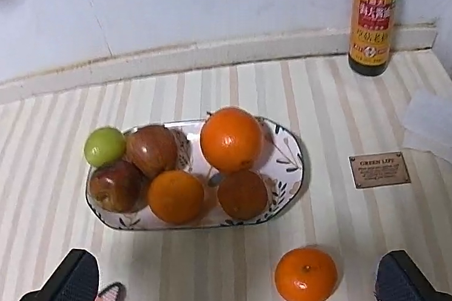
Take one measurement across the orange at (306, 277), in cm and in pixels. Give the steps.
Physical span ≈ 6.2 cm
Edge pixels: (274, 277), (337, 277)
Span in the image = 337 − 274 = 63 px
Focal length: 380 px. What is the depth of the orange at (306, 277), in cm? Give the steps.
Depth = focal length × physical span ÷ span in the image = 380 × 6.2 ÷ 63 = 37.4 cm
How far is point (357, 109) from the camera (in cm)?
51.9
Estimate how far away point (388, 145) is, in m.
0.475
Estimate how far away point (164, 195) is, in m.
0.408
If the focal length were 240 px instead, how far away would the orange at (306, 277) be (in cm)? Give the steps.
Depth = focal length × physical span ÷ span in the image = 240 × 6.2 ÷ 63 = 23.6 cm
